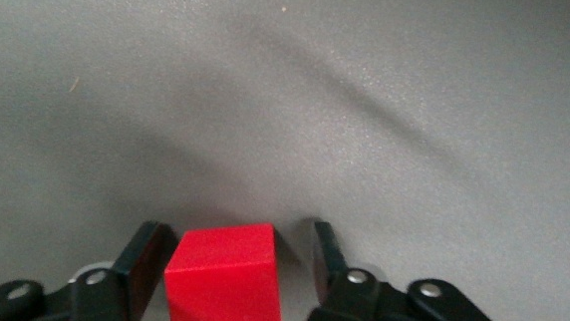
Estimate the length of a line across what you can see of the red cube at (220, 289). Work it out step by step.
Real size ≈ 3.5 cm
Endpoints: (166, 294), (279, 284)
Size in the image = √((279 − 166)² + (294 − 284)²) = 113 px
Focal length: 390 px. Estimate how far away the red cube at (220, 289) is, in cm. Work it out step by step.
Depth = focal length × real size ÷ size in the image = 390 × 3.5 ÷ 113 = 12.1 cm
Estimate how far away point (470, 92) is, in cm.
15.6
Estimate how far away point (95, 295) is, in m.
0.10
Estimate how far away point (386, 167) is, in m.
0.16
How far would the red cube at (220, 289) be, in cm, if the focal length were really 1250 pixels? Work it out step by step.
Depth = focal length × real size ÷ size in the image = 1250 × 3.5 ÷ 113 = 38.7 cm
